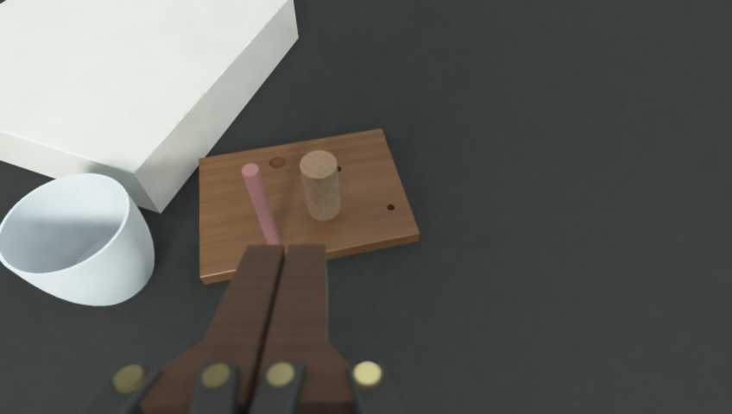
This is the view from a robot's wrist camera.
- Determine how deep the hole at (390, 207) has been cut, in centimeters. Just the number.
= 0.5
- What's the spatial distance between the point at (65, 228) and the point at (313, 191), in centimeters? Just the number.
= 14.3
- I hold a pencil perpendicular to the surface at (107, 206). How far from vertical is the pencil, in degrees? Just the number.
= 83
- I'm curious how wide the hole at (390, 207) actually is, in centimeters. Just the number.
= 0.5
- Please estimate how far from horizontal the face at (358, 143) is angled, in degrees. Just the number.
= 0
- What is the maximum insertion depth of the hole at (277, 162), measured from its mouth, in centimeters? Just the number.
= 0.3
